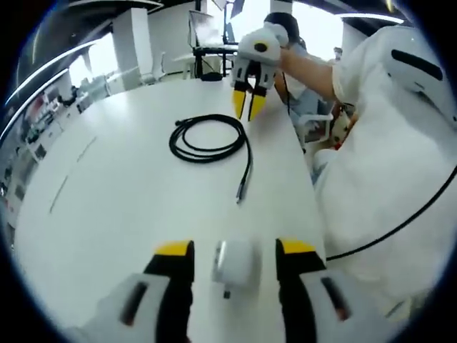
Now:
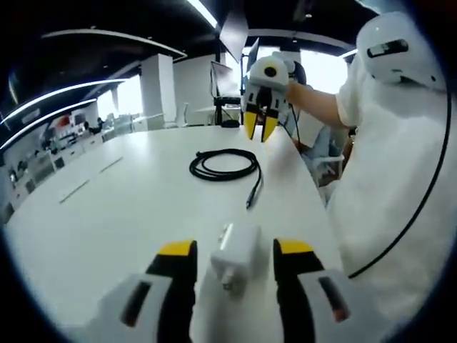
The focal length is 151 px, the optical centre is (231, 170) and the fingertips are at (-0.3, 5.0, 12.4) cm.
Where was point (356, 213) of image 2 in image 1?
[346, 205]
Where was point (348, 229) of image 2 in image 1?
[334, 218]
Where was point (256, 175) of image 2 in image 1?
[245, 157]
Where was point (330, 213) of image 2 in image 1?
[318, 198]
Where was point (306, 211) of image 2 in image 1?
[297, 202]
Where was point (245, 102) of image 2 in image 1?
[233, 79]
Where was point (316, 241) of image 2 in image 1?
[305, 236]
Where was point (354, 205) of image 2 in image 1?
[344, 197]
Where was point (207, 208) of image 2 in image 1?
[195, 200]
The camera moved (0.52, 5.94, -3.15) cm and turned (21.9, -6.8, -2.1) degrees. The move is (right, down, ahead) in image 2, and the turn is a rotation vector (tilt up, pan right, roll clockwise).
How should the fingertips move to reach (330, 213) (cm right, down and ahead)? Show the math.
Same point in image 1: (318, 198)
Lens distortion: noticeable, but triangulation still works here
With the camera's turn undone = (318, 198) rotated by (-21.9, 6.8, 2.1) degrees = (360, 277)
Parallax in y = 277 − 213 = 64 px
Pixels from centre = 277 − 170 = 107 px
Depth = (focal length × move down − pixels from centre × move ahead) ÷ parallax = (151 × 5.94 − 107 × (-3.15)) ÷ 64 = (896.94 − (-337.05)) ÷ 64 = 1233.99 ÷ 64 = 19.3 cm
Right of the camera ≈ 15.5 cm
Down from the camera ≈ 6.6 cm
Offset = (right, down, depth) − fingertips = (15.5, 6.6, 19.3) − (-0.3, 5.0, 12.4) = (15.8, 1.6, 6.9) cm
Between the fingers? no
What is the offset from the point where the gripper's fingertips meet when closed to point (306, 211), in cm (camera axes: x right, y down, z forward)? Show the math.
Same point in image 1: (297, 202)
Lens distortion: noticeable, but triangulation still works here
With the camera's turn undone = (297, 202) rotated by (-21.9, 6.8, 2.1) degrees = (332, 280)
Parallax in y = 280 − 211 = 69 px
Pixels from centre = 280 − 170 = 110 px
Depth = (focal length × move down − pixels from centre × move ahead) ÷ parallax = (151 × 5.94 − 110 × (-3.15)) ÷ 69 = (896.94 − (-346.5)) ÷ 69 = 1243.44 ÷ 69 = 18.0 cm
Right of the camera ≈ 10.1 cm
Down from the camera ≈ 5.5 cm
Offset = (right, down, depth) − fingertips = (10.1, 5.5, 18.0) − (-0.3, 5.0, 12.4) = (10.4, 0.5, 5.6) cm
Between the fingers? no
